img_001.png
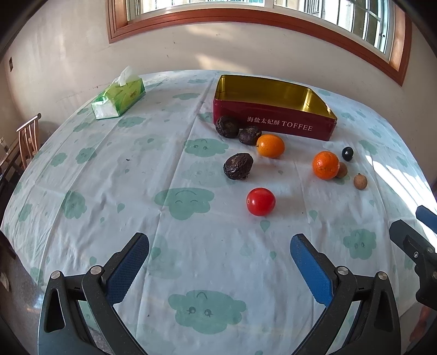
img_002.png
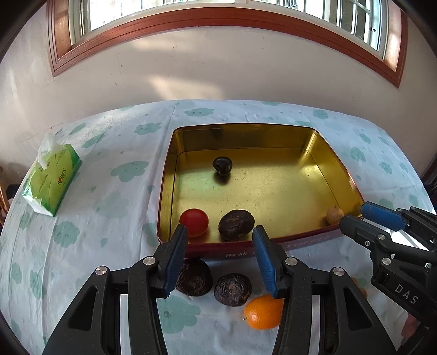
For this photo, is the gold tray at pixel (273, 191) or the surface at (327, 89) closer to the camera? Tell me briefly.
That would be the gold tray at pixel (273, 191).
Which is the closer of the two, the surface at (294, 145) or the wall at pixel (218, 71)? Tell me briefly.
The closer one is the surface at (294, 145).
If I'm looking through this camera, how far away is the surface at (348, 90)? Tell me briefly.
17.4 inches.
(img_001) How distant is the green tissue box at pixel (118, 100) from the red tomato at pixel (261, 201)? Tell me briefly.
Approximately 14.8 inches.
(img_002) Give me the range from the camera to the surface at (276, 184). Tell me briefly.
About 9.1 inches from the camera.
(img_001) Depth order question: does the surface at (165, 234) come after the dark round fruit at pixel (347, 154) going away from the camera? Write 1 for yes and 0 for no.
0
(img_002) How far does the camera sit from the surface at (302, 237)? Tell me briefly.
About 5.2 inches from the camera.
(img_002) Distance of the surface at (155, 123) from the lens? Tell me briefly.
Estimated at 13.4 inches.
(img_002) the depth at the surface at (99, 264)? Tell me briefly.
It's roughly 5.9 inches from the lens.
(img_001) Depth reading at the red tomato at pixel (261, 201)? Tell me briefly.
6.5 inches from the camera.
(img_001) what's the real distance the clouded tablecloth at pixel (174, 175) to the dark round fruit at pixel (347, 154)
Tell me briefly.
It's about 11.5 inches.
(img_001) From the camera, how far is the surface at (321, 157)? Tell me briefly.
It's about 7.8 inches away.
